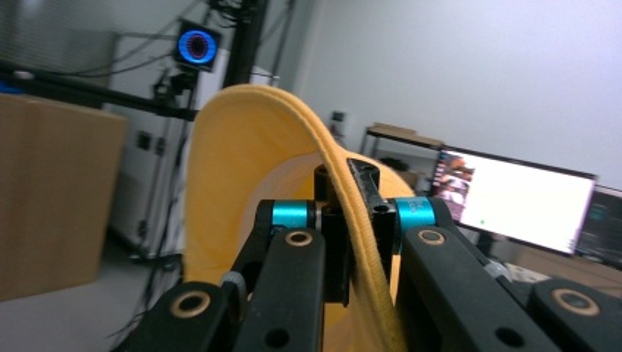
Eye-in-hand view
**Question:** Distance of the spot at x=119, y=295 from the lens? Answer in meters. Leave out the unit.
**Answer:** 1.58

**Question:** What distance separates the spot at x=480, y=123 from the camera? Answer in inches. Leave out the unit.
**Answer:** 110

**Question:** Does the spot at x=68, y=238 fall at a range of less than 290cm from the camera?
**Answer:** yes

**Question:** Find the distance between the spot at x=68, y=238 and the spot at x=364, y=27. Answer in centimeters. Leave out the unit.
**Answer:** 314

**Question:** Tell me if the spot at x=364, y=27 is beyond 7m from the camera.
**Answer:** no

